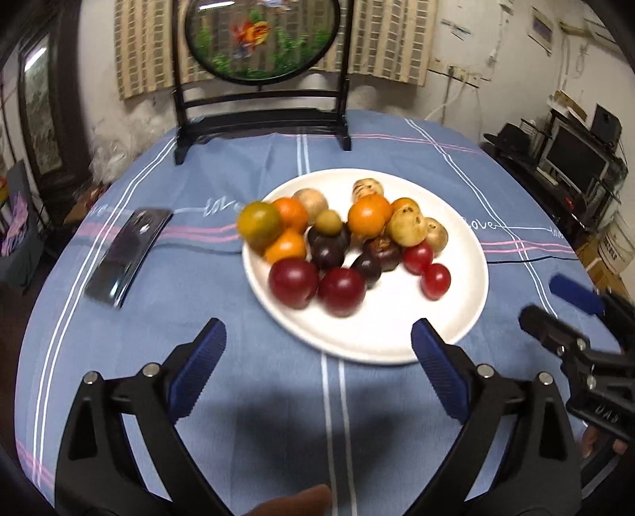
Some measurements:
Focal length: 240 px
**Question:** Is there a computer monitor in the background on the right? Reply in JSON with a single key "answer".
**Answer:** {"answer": "yes"}

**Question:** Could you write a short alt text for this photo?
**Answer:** Two dark gripper arms reach toward a plate of assorted fruit on a round, cloth-covered table.

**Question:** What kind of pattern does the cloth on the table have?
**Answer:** White and pink stripes

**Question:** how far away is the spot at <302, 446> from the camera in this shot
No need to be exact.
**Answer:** Somewhere near 5 inches.

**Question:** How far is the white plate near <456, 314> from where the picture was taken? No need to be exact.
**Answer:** The camera is 8 inches from the white plate near <456, 314>.

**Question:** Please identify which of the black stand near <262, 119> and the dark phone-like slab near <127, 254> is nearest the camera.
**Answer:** Pretty sure it's the dark phone-like slab.

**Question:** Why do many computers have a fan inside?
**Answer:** The fan moves air over hot parts such as the processor to keep them from overheating.

